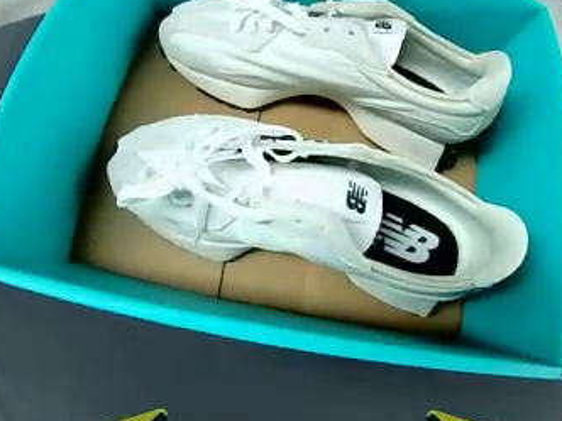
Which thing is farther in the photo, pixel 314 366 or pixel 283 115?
pixel 283 115

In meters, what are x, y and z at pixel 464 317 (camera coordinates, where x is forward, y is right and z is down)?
(0.266, 0.158, 0.086)

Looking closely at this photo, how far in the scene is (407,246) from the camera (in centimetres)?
23.9

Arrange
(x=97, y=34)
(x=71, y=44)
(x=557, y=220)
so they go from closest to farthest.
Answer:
(x=557, y=220)
(x=71, y=44)
(x=97, y=34)

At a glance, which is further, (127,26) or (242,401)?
(127,26)

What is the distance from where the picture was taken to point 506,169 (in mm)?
248

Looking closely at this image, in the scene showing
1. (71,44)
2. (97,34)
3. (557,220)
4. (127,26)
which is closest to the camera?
(557,220)

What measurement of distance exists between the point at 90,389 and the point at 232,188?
0.228 meters

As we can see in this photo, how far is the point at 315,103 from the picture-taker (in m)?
0.317

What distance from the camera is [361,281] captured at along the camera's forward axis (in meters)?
0.264

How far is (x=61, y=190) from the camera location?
10.26 inches

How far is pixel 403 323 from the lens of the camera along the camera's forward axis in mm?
268

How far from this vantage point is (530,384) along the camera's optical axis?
268 mm

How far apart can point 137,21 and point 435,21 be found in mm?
289

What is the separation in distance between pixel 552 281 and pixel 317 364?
19.3 cm

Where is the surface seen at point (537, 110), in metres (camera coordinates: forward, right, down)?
(0.212, 0.188, -0.088)

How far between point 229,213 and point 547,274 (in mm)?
201

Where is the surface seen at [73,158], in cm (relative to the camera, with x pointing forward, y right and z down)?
(27.2, -17.9, -5.4)

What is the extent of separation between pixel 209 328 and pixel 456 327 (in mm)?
225

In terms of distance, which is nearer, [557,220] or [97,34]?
[557,220]

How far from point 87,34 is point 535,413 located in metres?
0.565

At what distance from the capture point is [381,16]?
23.2 centimetres

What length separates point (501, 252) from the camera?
7.42 inches
